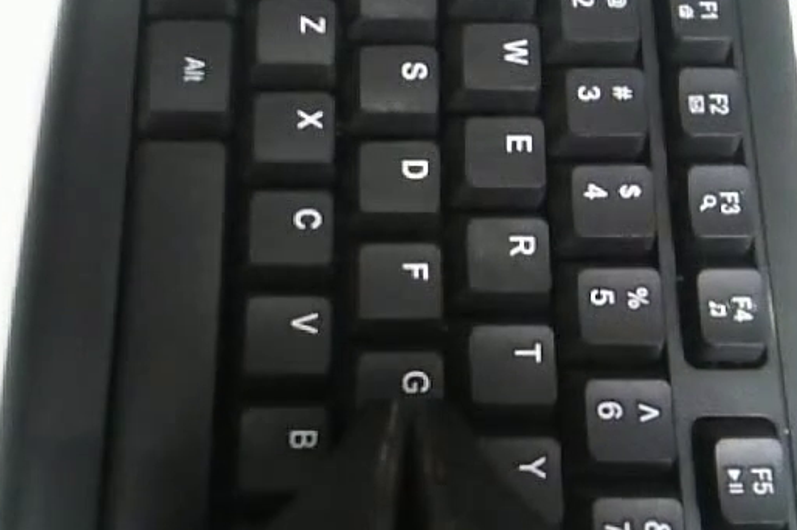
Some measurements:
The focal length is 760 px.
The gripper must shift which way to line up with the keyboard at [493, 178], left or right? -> right
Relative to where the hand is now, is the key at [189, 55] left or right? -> left
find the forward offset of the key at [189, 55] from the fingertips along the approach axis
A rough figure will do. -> 2 inches
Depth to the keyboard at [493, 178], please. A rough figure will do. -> 5 inches
